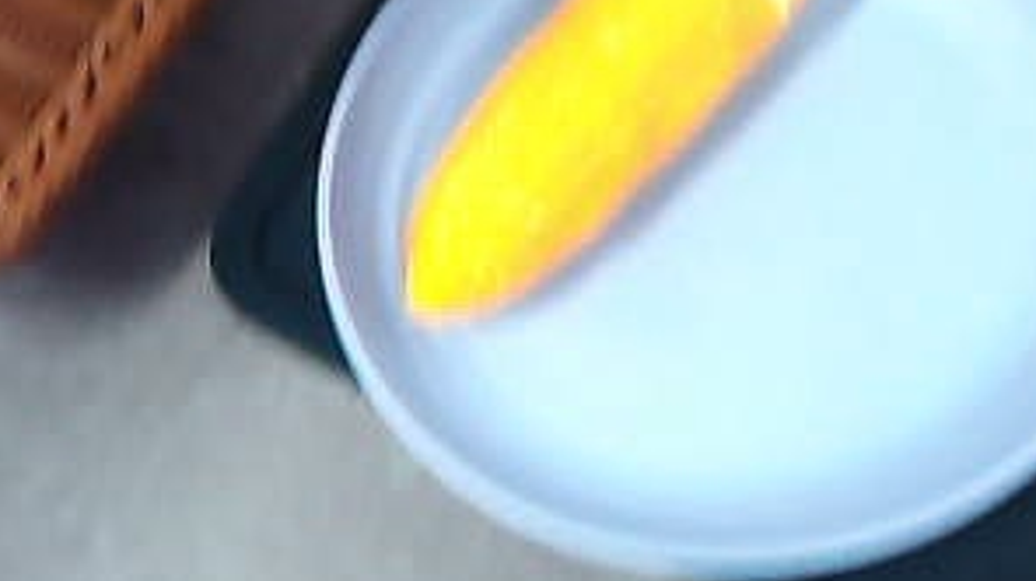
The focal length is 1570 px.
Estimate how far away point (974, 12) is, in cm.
40.4
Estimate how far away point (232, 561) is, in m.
0.405
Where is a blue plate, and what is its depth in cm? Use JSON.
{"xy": [873, 302], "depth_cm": 38.4}
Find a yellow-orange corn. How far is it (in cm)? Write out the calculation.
Pixel: (677, 12)
Edges: (530, 35), (670, 156)
Size in the image = sqrt((670 - 530)^2 + (156 - 35)^2) = 185 px
Actual size: about 4.6 cm
Depth = focal length * actual size / size in the image = 1570 * 4.6 / 185 = 39.0 cm
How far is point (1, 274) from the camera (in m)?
0.459
